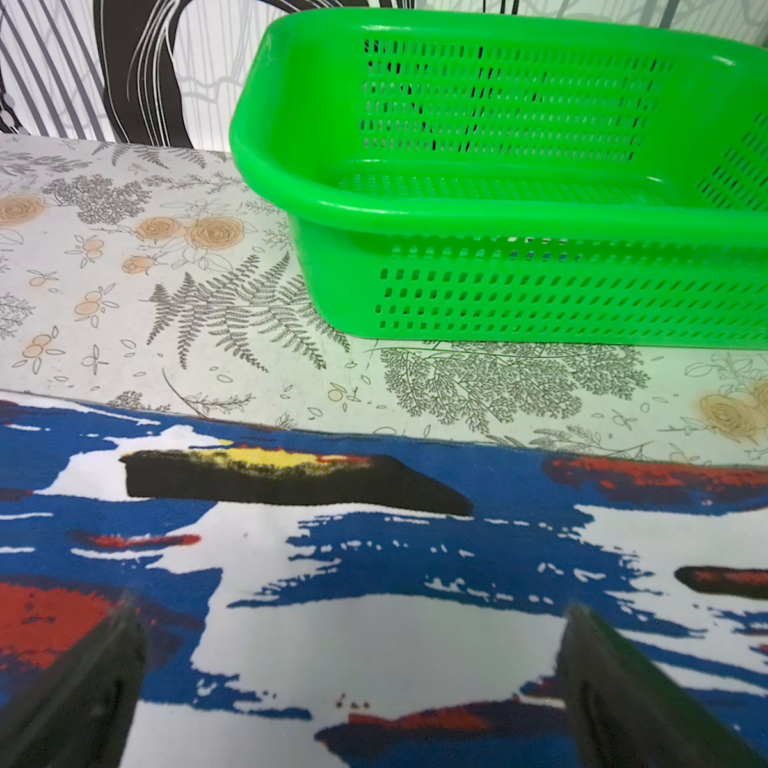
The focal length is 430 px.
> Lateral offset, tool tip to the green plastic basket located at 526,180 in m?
Approximately 0.146 m to the right.
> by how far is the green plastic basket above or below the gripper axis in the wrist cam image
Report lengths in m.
Go 0.069 m up.
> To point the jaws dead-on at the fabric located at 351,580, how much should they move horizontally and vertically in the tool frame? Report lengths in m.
It's 0.001 m to the left and 0.052 m down in the gripper's frame.
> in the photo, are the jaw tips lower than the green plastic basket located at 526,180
Yes.
